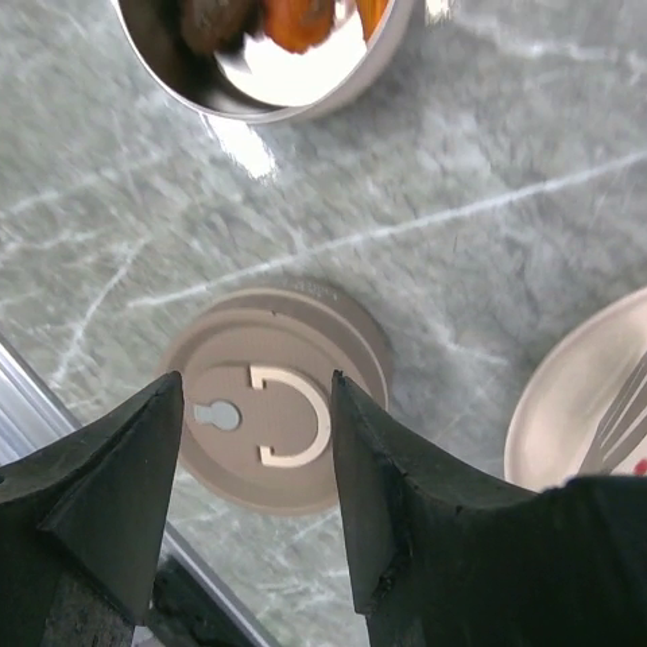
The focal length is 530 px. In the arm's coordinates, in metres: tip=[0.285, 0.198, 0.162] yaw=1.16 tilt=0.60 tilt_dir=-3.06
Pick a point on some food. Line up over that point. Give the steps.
Food: at (297, 26)
Where the gripper would land: (353, 262)
Offset right in the image: about -0.025 m
Offset up in the image: about 0.110 m
Image right, in the arm's axes = (cos(yaw), sin(yaw)) = (cos(1.16), sin(1.16)) = (0.399, 0.917)
Image up, in the arm's axes = (-sin(yaw), cos(yaw)) = (-0.917, 0.399)
Move = offset right * image right + offset up * image up = -0.025 * (0.399, 0.917) + 0.110 * (-0.917, 0.399) = (-0.111, 0.021) m
Goal = tip + move = (0.285, 0.198) + (-0.111, 0.021) = (0.174, 0.219) m
Length of the move = sqrt((-0.111)^2 + 0.021^2) = 0.113 m
Already lined up (within 0.02 m)? 0.113 >= 0.02, so no
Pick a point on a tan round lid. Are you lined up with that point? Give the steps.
Tan round lid: at (258, 357)
Where the gripper would land: (353, 262)
Offset right in the image: about -0.032 m
Offset up in the image: about -0.035 m
Image right, in the arm's axes = (cos(yaw), sin(yaw)) = (cos(1.16), sin(1.16)) = (0.399, 0.917)
Image up, in the arm's axes = (-sin(yaw), cos(yaw)) = (-0.917, 0.399)
Move = offset right * image right + offset up * image up = -0.032 * (0.399, 0.917) + (-0.035) * (-0.917, 0.399) = (0.019, -0.043) m
Goal = tip + move = (0.285, 0.198) + (0.019, -0.043) = (0.304, 0.155) m
Length of the move = sqrt(0.019^2 + (-0.043)^2) = 0.047 m
Lined up (within 0.02 m)? 0.047 >= 0.02, so no
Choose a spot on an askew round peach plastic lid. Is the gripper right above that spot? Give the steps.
Askew round peach plastic lid: at (605, 407)
Where the gripper would land: (353, 262)
Offset right in the image: about 0.131 m
Offset up in the image: about -0.063 m
Image right, in the arm's axes = (cos(yaw), sin(yaw)) = (cos(1.16), sin(1.16)) = (0.399, 0.917)
Image up, in the arm's axes = (-sin(yaw), cos(yaw)) = (-0.917, 0.399)
Move = offset right * image right + offset up * image up = 0.131 * (0.399, 0.917) + (-0.063) * (-0.917, 0.399) = (0.110, 0.095) m
Goal = tip + move = (0.285, 0.198) + (0.110, 0.095) = (0.395, 0.293) m
Length of the move = sqrt(0.110^2 + 0.095^2) = 0.145 m
Lined up (within 0.02 m)? 0.145 >= 0.02, so no
